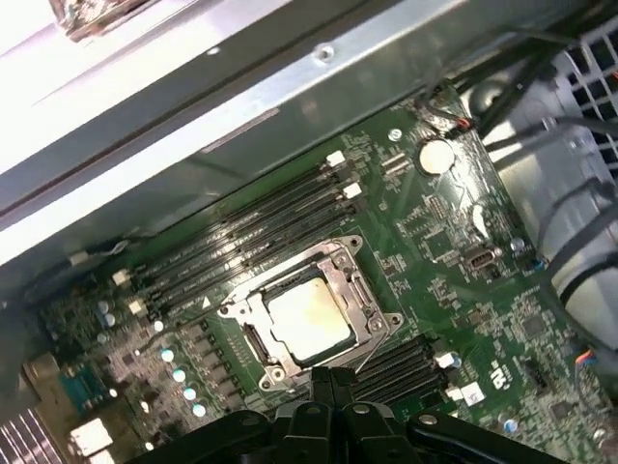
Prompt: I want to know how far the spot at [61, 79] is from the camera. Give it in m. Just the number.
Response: 0.256

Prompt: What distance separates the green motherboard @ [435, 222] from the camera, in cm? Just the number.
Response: 23.9

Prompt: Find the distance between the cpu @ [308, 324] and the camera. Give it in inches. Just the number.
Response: 9.4

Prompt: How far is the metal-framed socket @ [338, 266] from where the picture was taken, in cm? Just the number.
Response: 23.8

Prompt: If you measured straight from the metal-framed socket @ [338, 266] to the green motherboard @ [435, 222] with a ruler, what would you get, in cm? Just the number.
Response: 6.6

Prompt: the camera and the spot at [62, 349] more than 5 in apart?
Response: Yes.

